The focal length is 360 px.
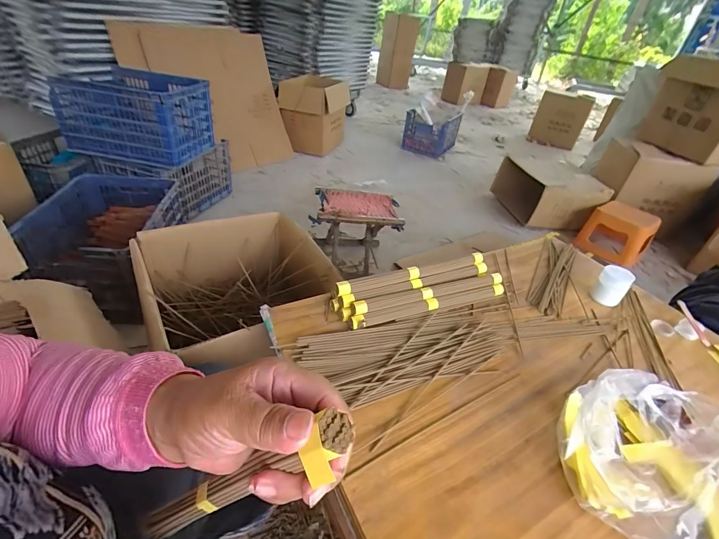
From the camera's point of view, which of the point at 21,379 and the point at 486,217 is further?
the point at 486,217

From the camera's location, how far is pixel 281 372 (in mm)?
205

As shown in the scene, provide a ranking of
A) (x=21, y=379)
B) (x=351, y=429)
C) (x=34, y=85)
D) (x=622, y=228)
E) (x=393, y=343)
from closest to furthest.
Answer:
(x=351, y=429)
(x=21, y=379)
(x=393, y=343)
(x=622, y=228)
(x=34, y=85)

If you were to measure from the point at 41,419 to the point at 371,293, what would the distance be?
435 millimetres

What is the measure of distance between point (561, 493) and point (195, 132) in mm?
1711

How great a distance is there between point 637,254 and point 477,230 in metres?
0.721

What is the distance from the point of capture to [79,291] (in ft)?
2.346

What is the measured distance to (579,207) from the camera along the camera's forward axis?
5.876 feet

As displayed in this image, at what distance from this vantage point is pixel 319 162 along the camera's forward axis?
217.0 centimetres

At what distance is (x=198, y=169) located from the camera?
1.586 metres

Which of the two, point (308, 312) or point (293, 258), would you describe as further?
point (293, 258)

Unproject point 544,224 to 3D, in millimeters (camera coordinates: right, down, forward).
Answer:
(949, -228, 1832)

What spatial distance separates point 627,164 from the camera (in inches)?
68.89

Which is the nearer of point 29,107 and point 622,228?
point 622,228

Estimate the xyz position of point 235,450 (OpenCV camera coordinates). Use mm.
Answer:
(-66, 96, 190)

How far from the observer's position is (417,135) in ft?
8.089

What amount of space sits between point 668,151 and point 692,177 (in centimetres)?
19.4

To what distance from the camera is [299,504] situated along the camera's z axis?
0.766m

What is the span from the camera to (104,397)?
23.8 cm

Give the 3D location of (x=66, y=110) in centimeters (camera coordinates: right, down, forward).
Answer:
(-113.2, -61.5, 138.2)

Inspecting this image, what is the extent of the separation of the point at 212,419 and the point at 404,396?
361mm

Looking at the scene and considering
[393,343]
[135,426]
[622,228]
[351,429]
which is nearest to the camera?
[351,429]

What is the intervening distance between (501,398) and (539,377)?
0.083 meters
